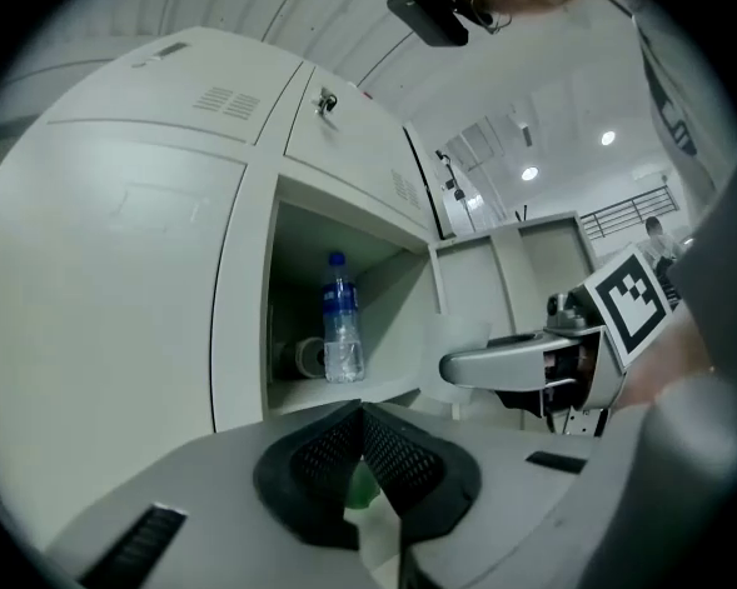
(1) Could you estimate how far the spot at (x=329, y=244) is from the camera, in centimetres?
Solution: 32.7
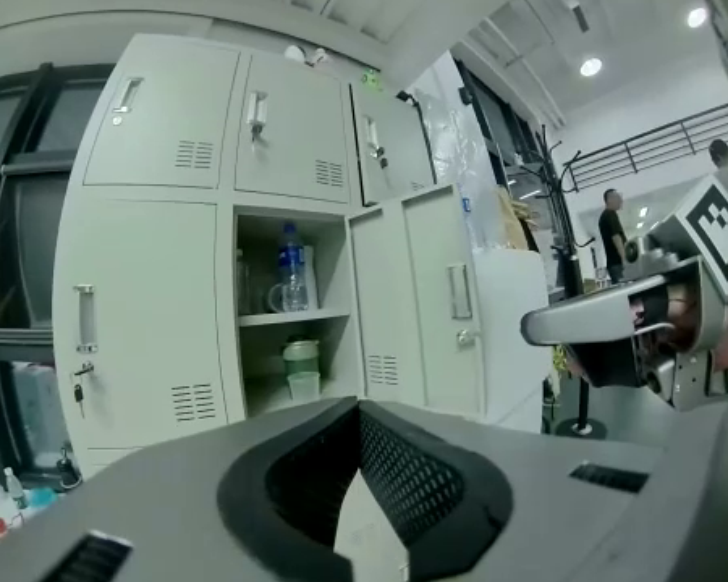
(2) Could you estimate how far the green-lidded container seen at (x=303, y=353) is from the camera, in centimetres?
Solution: 55.0
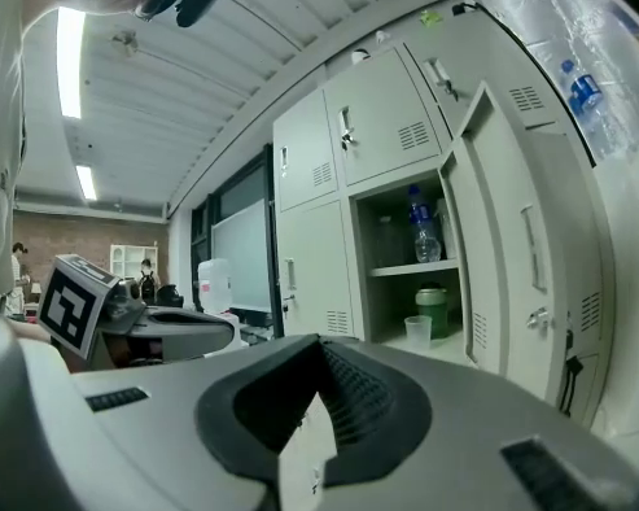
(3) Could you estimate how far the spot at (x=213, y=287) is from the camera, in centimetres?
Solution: 148.1
